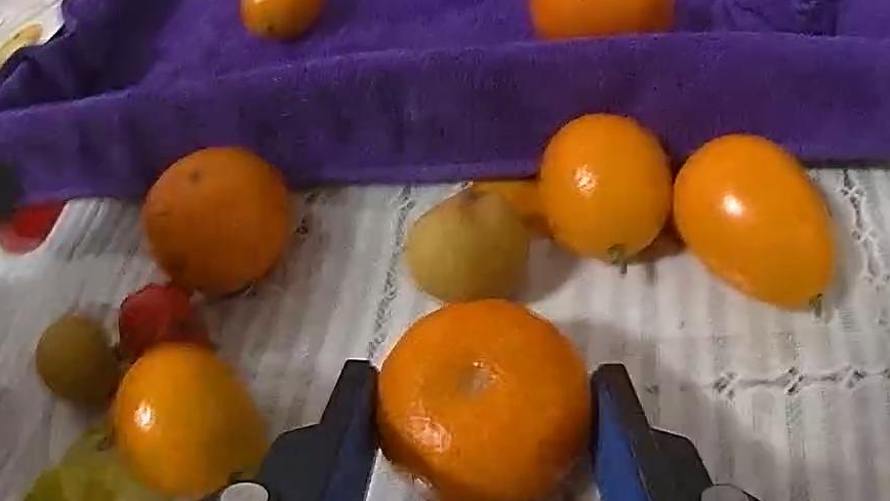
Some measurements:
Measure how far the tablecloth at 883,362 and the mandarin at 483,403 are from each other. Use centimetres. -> 9.0 centimetres
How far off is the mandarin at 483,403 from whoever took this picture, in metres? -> 0.100 metres
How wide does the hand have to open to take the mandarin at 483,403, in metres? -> 0.038 metres
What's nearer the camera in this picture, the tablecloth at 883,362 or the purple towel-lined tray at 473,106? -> the tablecloth
